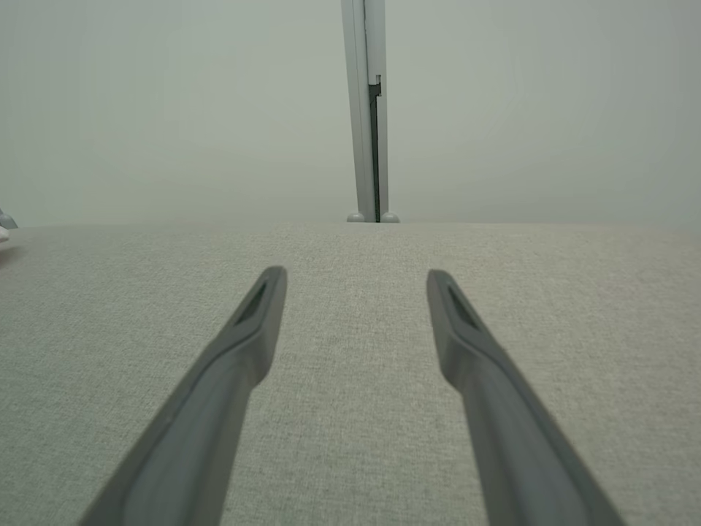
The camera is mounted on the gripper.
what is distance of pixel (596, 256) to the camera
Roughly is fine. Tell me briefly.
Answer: From where the picture was taken, pixel (596, 256) is about 34 cm away.
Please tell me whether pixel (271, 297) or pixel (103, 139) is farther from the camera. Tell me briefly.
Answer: As for pixel (271, 297) and pixel (103, 139), the farther away is pixel (103, 139).
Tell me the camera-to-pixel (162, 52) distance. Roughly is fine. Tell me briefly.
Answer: In camera coordinates, pixel (162, 52) has a depth of 66 cm.
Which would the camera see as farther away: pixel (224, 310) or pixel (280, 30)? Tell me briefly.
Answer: In this photo, of pixel (224, 310) and pixel (280, 30), the more distant one is pixel (280, 30).
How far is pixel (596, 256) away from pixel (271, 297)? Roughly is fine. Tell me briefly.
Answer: Taking depth into account, pixel (596, 256) and pixel (271, 297) are 36 cm apart.
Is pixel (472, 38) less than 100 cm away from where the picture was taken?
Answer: yep
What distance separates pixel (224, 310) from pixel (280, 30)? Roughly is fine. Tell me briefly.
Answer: The estimated distance from pixel (280, 30) to pixel (224, 310) is 53 cm.
